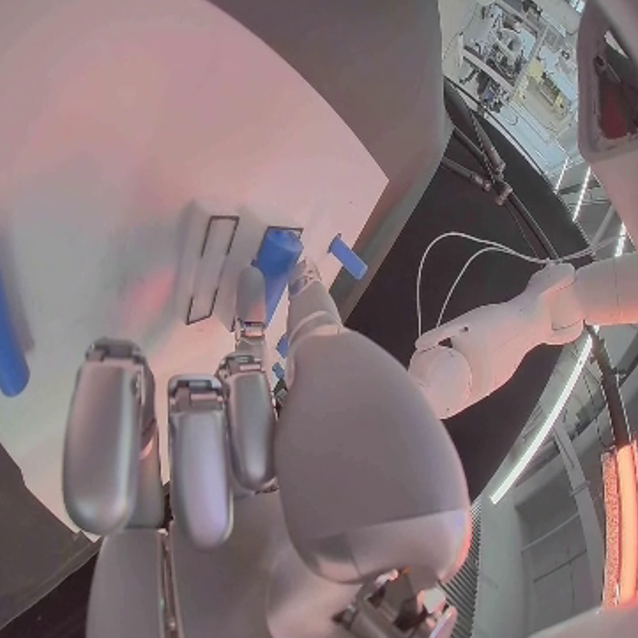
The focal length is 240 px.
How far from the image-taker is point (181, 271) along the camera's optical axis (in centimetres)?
11.1

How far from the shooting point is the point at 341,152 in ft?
0.579

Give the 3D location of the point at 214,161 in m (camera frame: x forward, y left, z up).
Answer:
(0.094, 0.045, 0.058)

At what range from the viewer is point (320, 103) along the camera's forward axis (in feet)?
0.413

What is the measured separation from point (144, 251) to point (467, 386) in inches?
15.25

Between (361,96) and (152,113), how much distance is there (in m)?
0.148

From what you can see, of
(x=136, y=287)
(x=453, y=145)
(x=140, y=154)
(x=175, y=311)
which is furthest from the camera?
(x=453, y=145)

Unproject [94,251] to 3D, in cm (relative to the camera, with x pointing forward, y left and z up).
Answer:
(6.5, 8.4, 2.3)

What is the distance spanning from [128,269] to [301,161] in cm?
11.4

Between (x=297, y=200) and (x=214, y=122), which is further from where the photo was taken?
(x=297, y=200)

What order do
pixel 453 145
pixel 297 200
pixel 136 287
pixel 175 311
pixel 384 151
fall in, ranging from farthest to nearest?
pixel 453 145 > pixel 384 151 > pixel 297 200 > pixel 175 311 > pixel 136 287

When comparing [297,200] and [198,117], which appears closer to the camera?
[198,117]

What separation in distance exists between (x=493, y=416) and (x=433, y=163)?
95.0cm

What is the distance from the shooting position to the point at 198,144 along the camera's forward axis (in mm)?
82

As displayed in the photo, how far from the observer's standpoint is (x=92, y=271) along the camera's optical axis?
0.220 ft

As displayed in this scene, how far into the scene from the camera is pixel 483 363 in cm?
32.1

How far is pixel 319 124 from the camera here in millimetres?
137

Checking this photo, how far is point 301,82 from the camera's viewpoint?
106mm

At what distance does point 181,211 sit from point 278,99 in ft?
0.215

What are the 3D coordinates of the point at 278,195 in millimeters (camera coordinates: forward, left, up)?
(144, 25, 64)

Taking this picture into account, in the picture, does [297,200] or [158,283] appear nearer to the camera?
[158,283]

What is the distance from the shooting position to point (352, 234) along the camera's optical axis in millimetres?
309

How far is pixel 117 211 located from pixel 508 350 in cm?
45.7
